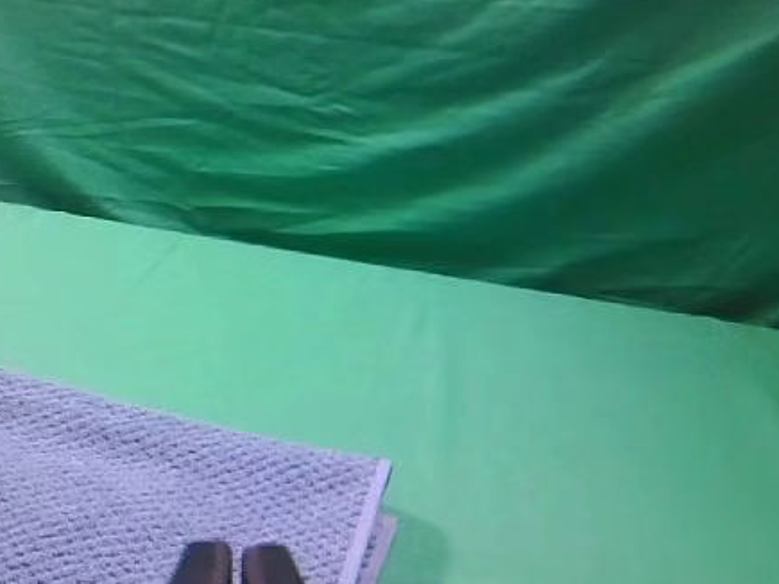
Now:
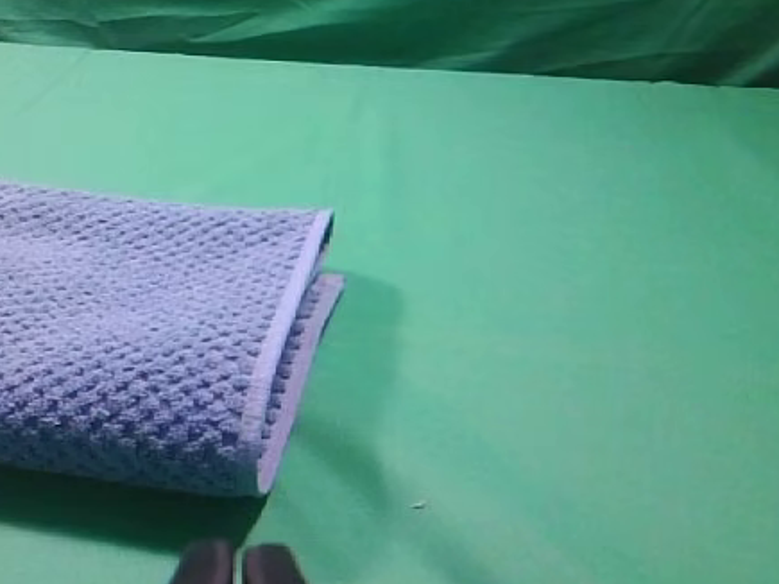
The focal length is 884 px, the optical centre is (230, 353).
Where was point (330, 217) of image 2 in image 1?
[389, 470]
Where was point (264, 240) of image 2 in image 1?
[331, 488]
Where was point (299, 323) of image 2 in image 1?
[358, 579]
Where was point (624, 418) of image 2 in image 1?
out of view
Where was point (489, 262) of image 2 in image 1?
[529, 512]
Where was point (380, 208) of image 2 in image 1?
[434, 441]
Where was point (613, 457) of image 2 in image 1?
out of view
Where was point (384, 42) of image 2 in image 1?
[447, 249]
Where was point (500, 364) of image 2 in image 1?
out of view
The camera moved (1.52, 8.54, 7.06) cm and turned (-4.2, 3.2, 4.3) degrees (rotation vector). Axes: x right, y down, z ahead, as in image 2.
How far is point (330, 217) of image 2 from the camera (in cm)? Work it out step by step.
Same point in image 1: (389, 470)
Lens distortion: small
Corrected for the turn = (389, 470) rotated by (4.2, -3.2, -4.3) degrees = (343, 394)
Parallax in y = 394 - 217 = 177 px
Pixels from centre = 394 - 353 = 41 px
Depth = (focal length * move down - pixels from centre * move ahead) / parallax = (884 * 8.54 - 41 * 7.06) / 177 = (7549.36 - 289.46) / 177 = 7259.9 / 177 = 41.0 cm
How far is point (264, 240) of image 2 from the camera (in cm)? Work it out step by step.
Same point in image 1: (331, 488)
Lens distortion: small
Corrected for the turn = (331, 488) rotated by (4.2, -3.2, -4.3) degrees = (288, 416)
Parallax in y = 416 - 240 = 176 px
Pixels from centre = 416 - 353 = 63 px
Depth = (focal length * move down - pixels from centre * move ahead) / parallax = (884 * 8.54 - 63 * 7.06) / 176 = (7549.36 - 444.78) / 176 = 7104.58 / 176 = 40.4 cm
